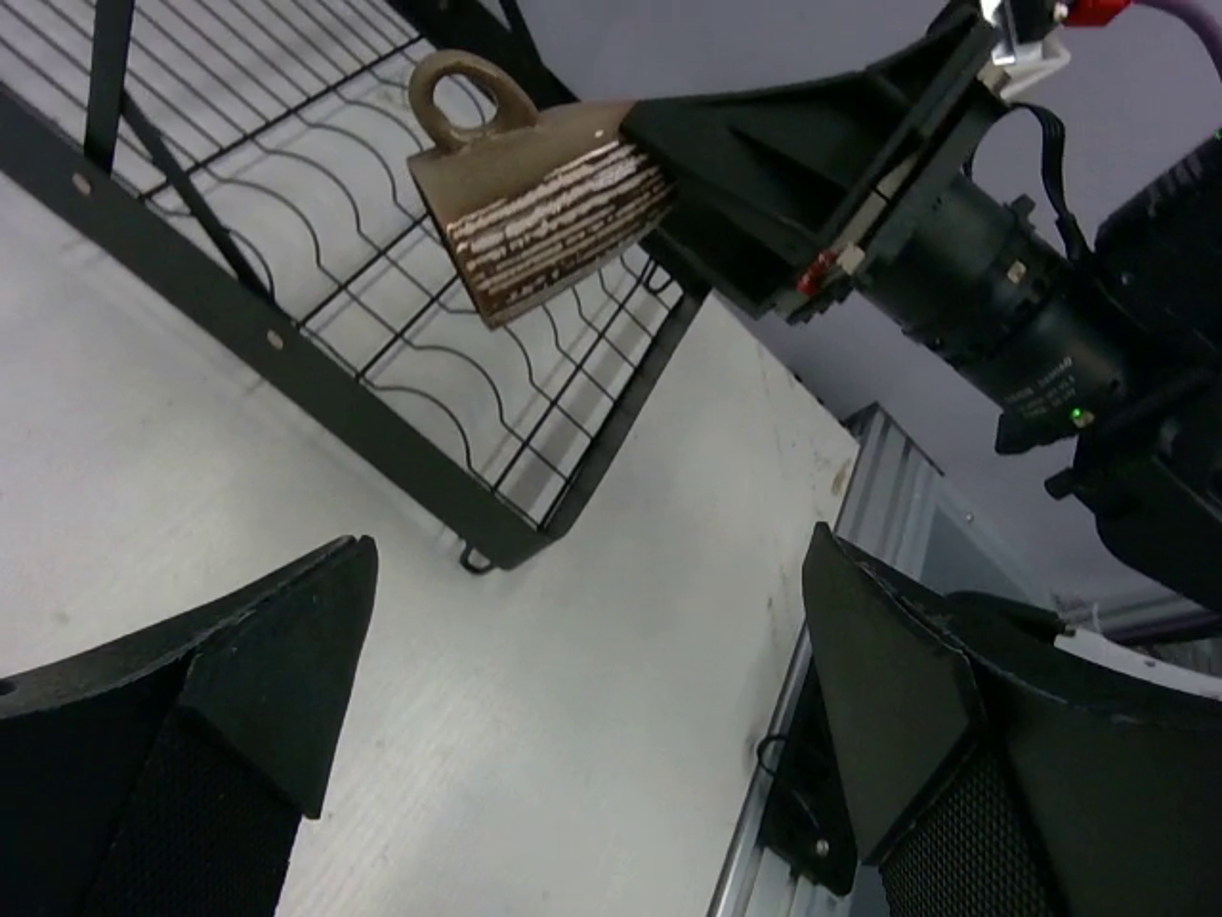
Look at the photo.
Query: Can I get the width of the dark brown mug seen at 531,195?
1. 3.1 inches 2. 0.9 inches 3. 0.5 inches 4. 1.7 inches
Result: 1.
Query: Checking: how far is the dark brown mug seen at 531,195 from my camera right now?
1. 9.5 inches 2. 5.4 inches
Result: 1.
